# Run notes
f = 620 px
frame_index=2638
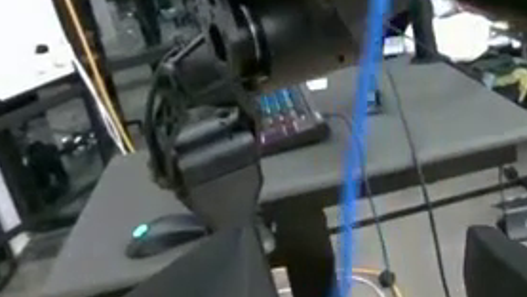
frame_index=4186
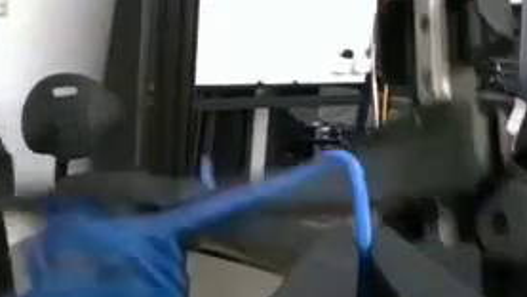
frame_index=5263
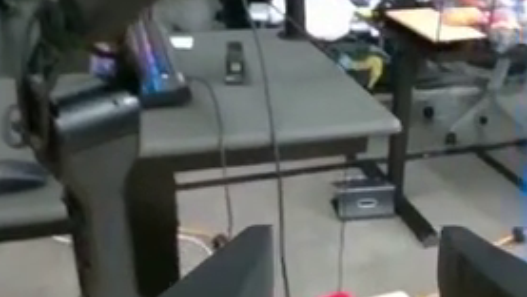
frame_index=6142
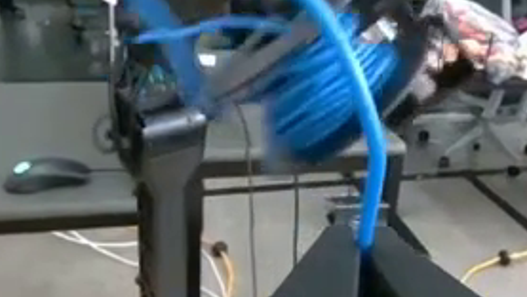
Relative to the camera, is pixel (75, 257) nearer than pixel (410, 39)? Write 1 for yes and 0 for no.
0

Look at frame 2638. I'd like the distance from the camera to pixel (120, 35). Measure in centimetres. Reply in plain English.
Along the camera's viewing axis, pixel (120, 35) is 345 cm out.

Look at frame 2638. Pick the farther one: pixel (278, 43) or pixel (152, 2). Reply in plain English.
Of pixel (278, 43) and pixel (152, 2), the more remote from the camera is pixel (152, 2).

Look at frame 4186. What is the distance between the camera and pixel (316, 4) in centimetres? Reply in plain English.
The camera is separated from pixel (316, 4) by 302 cm.

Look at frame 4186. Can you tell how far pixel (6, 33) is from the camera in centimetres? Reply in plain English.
From where the picture was taken, pixel (6, 33) is about 280 cm away.

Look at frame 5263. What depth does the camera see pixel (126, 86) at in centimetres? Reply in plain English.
The estimated depth of pixel (126, 86) from the camera is 49 cm.

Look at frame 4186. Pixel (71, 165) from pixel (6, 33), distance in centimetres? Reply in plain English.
The 3D distance between pixel (71, 165) and pixel (6, 33) comes to 87 cm.

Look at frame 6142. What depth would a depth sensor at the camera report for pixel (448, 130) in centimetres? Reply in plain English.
Looking through the camera, pixel (448, 130) is about 367 cm away.

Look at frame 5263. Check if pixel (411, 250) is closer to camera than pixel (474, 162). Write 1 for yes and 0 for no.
1

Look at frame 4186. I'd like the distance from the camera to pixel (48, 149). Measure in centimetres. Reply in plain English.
By my estimate, pixel (48, 149) is 216 cm from the camera.

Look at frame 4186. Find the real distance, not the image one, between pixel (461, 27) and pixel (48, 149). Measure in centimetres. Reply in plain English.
The straight-line distance between pixel (461, 27) and pixel (48, 149) is 211 cm.

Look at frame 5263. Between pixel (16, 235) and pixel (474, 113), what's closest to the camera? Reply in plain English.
Pixel (16, 235) and pixel (474, 113) differ in depth, and the closer of them is pixel (16, 235).

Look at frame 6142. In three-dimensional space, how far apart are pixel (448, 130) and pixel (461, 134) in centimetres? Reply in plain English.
A string stretched from pixel (448, 130) to pixel (461, 134) would measure 12 cm.

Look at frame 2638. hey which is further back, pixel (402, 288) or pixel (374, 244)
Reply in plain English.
Comparing how far pixel (402, 288) and pixel (374, 244) are from the camera, the farther is pixel (374, 244).

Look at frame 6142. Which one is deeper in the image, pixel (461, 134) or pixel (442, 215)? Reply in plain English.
As for pixel (442, 215) and pixel (461, 134), the farther away is pixel (461, 134).

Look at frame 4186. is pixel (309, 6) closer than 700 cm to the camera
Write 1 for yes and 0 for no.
1

